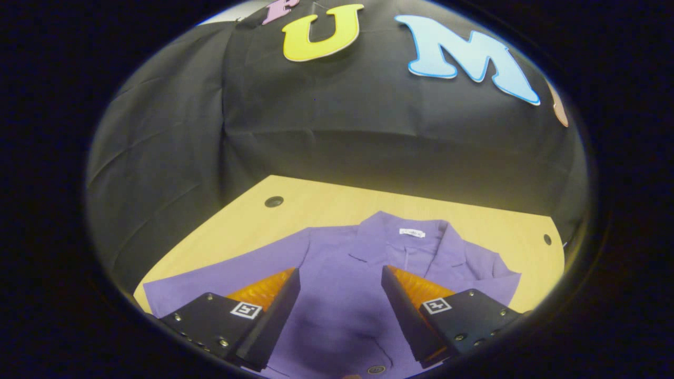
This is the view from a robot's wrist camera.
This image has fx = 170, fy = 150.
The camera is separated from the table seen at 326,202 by 16.6 inches.
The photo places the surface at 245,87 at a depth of 18.0 inches.
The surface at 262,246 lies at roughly 11.6 inches from the camera.
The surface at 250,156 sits 24.2 inches from the camera.
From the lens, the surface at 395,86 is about 11.7 inches away.
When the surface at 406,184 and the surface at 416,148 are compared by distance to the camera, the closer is the surface at 416,148.
